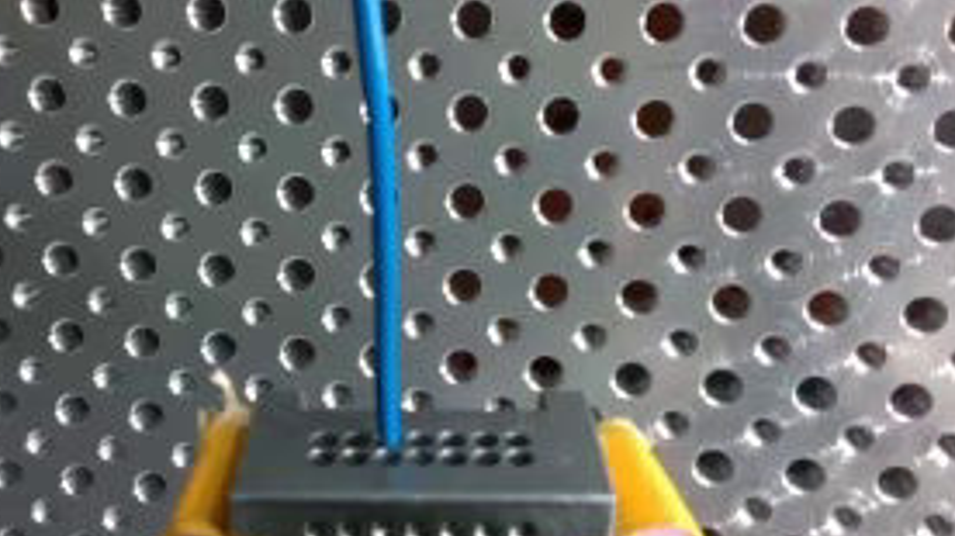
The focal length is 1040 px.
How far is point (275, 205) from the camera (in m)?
0.246
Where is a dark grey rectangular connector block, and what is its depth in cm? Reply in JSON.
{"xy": [489, 489], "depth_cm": 10.8}
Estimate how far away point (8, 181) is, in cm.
25.6
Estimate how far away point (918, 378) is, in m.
0.232
